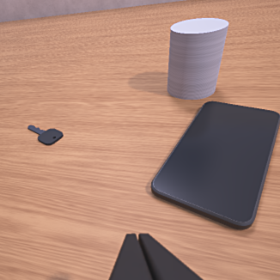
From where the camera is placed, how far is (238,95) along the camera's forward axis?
1.027 ft

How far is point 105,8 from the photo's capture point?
0.830 m

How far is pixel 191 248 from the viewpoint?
15.8 cm

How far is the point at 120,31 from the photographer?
0.593 meters

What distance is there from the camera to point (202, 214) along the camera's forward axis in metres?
0.175

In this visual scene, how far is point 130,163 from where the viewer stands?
8.74 inches

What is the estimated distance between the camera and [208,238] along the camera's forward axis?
0.538 ft

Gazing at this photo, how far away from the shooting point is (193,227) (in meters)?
0.170

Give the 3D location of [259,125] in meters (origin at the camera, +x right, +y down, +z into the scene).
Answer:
(0.109, -0.012, 0.249)

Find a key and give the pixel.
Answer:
[47, 135]

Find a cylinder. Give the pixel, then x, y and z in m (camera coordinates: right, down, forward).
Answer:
[195, 56], at (0.057, -0.090, 0.279)

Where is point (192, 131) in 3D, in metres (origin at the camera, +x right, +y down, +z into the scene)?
(0.049, -0.008, 0.246)

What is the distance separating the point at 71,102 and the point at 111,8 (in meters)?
0.642

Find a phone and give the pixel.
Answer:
[221,163]
